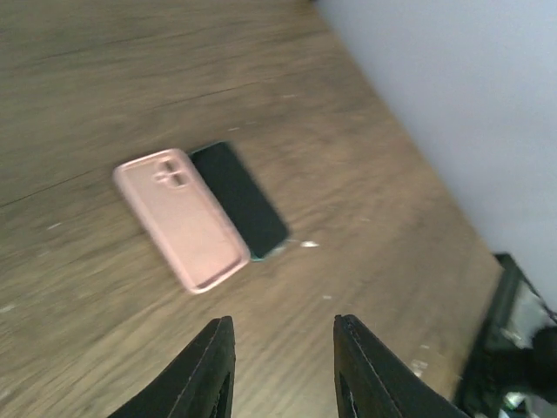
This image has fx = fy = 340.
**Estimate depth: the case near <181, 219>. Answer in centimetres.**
35.8

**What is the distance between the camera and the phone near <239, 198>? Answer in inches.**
15.9

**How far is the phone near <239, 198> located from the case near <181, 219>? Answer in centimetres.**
7.6

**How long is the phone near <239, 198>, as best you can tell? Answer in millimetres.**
147

